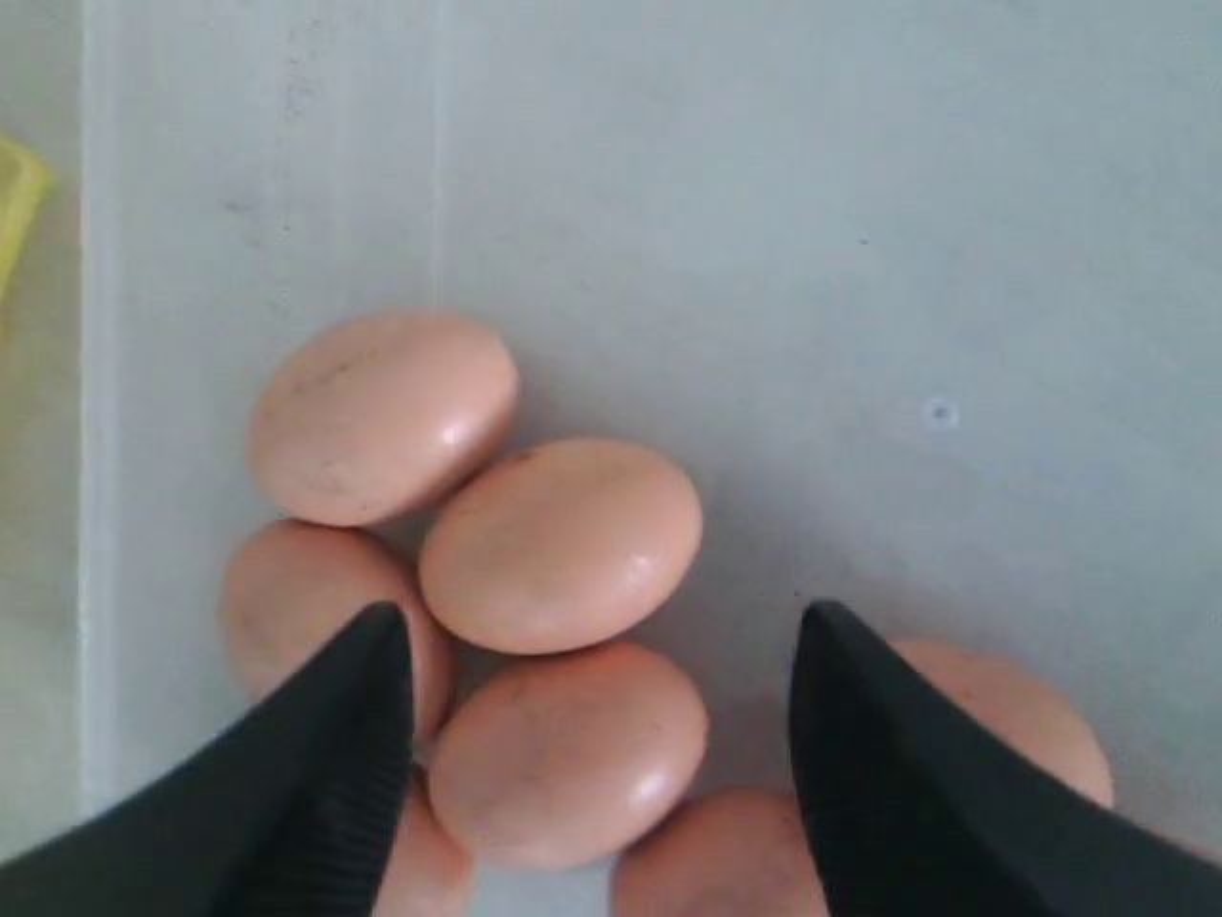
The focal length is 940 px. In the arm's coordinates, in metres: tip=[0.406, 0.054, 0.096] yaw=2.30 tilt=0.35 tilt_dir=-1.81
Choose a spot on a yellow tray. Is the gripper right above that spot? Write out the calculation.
Yellow tray: pixel (31, 170)
Where the gripper would land: (655, 579)
Offset right in the picture ~ -0.148 m
Offset up in the picture ~ 0.079 m
Picture right, in the arm's axes = (cos(yaw), sin(yaw)) = (cos(2.30), sin(2.30)) = (-0.666, 0.746)
Picture up, in the arm's axes = (-sin(yaw), cos(yaw)) = (-0.746, -0.666)
Move = offset right * picture right + offset up * picture up = -0.148 * (-0.666, 0.746) + 0.079 * (-0.746, -0.666) = (0.040, -0.163) m
Goal = tip + move = (0.406, 0.054) + (0.040, -0.163) = (0.446, -0.109) m
Length of the move = sqrt(0.040**2 + (-0.163)**2) = 0.168 m
Lined up (within 0.02 m)? 0.168 >= 0.02, so no
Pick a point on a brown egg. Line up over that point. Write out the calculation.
Brown egg: pixel (575, 749)
Where the gripper would land: (655, 579)
Offset right in the picture ~ -0.012 m
Offset up in the picture ~ -0.028 m
Picture right, in the arm's axes = (cos(yaw), sin(yaw)) = (cos(2.30), sin(2.30)) = (-0.666, 0.746)
Picture up, in the arm's axes = (-sin(yaw), cos(yaw)) = (-0.746, -0.666)
Move = offset right * picture right + offset up * picture up = -0.012 * (-0.666, 0.746) + (-0.028) * (-0.746, -0.666) = (0.029, 0.010) m
Goal = tip + move = (0.406, 0.054) + (0.029, 0.010) = (0.435, 0.064) m
Length of the move = sqrt(0.029**2 + 0.010**2) = 0.031 m
Lined up already (within 0.02 m)? 0.031 >= 0.02, so no
